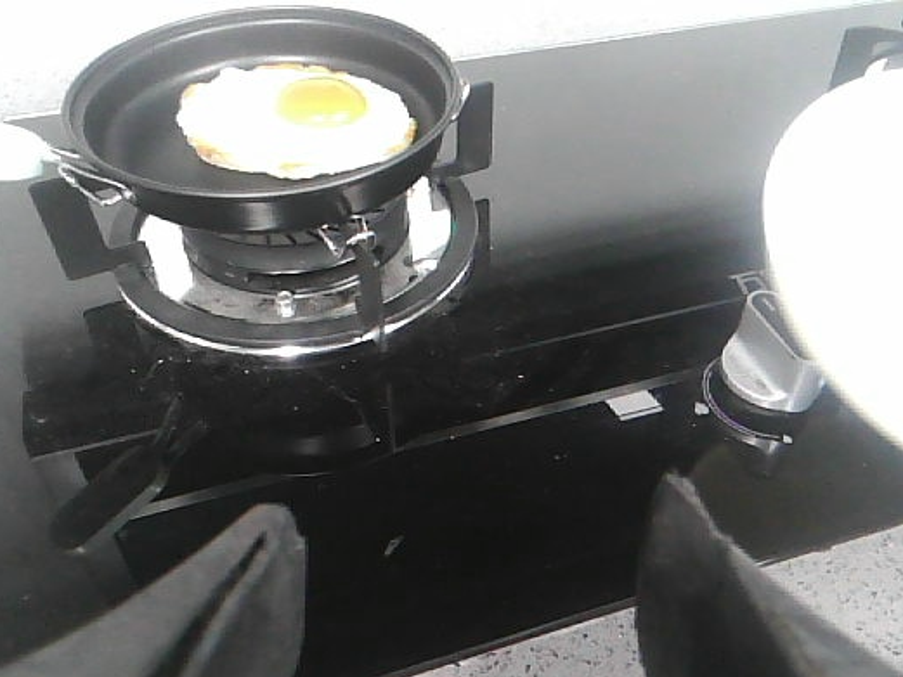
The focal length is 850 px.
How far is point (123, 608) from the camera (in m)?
0.084
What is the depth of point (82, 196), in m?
0.362
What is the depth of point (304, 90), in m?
0.388
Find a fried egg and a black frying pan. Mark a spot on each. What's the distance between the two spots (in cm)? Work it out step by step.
Fried egg: at (278, 120), depth ≈ 37.5 cm
Black frying pan: at (120, 103), depth ≈ 38.2 cm
Gap across the image ≈ 7.2 cm
Depth gap = 38.2 − 37.5 = 0.7 cm
Distance = √(gap across the image² + depth gap²) = √(7.2² + 0.7²) = 7.2 cm
